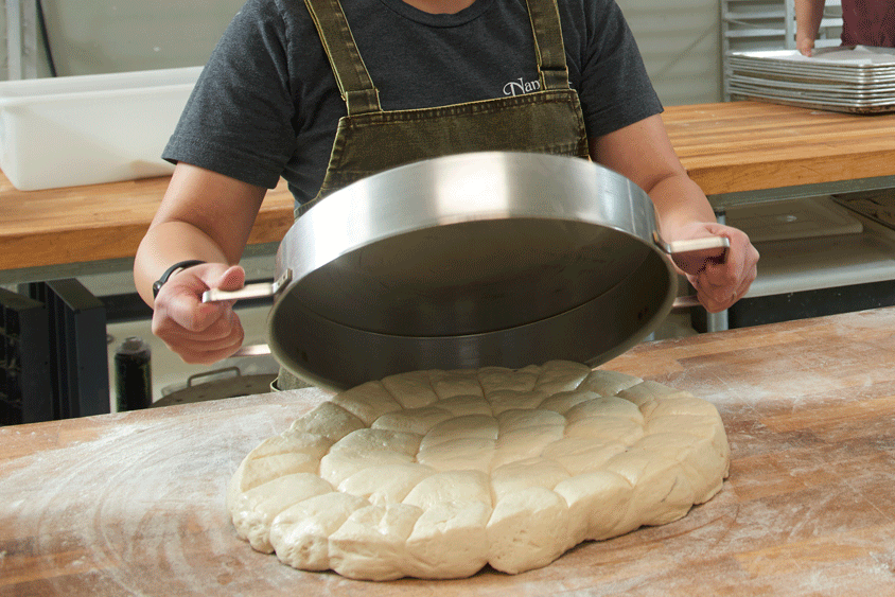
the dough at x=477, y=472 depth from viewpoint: 112cm
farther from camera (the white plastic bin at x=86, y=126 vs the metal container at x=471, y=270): The white plastic bin
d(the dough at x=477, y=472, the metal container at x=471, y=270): 19cm
